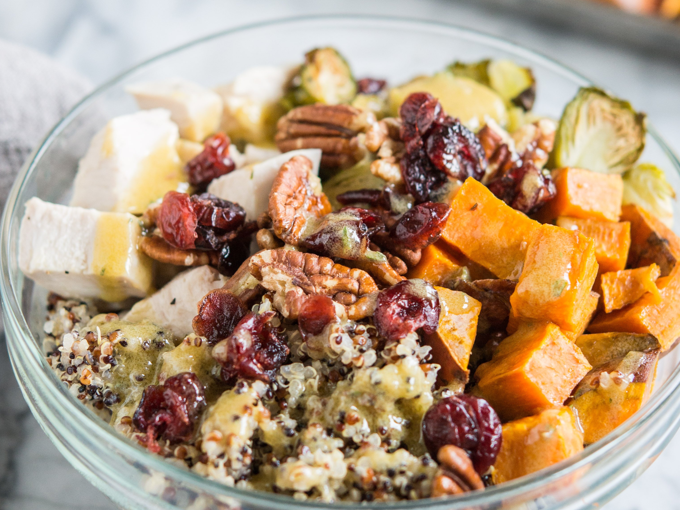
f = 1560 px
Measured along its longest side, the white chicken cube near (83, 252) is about 3.0 cm.
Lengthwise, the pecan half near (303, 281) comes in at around 2.9 cm.
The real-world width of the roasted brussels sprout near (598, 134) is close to 2.0 cm.
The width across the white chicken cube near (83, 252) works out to 1.9 cm.
